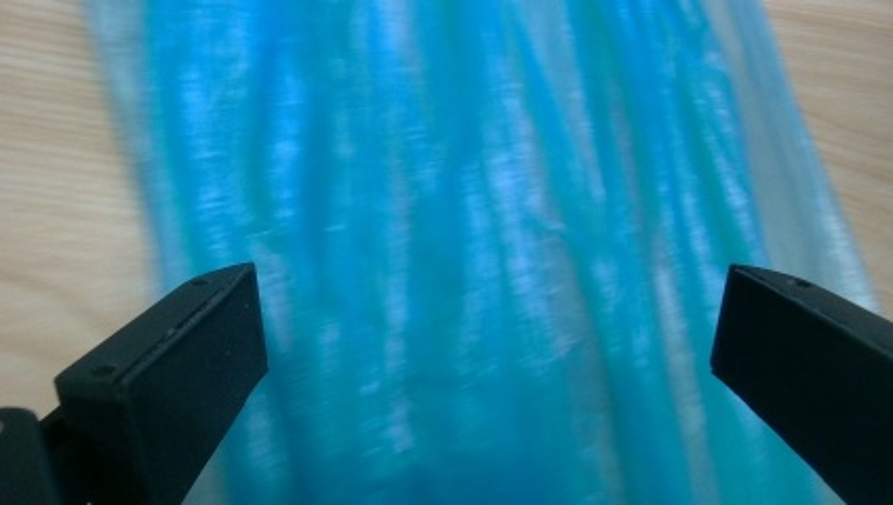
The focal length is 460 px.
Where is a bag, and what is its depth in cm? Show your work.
Location: (472, 230)
Edges: (154, 252), (856, 252)
Apparent size = 856 - 154 = 702 px
Real size ≈ 21.3 cm
Depth = focal length × real size / apparent size = 460 × 21.3 / 702 = 14.0 cm
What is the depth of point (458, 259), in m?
0.127
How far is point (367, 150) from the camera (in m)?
0.134
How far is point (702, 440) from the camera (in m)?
0.120
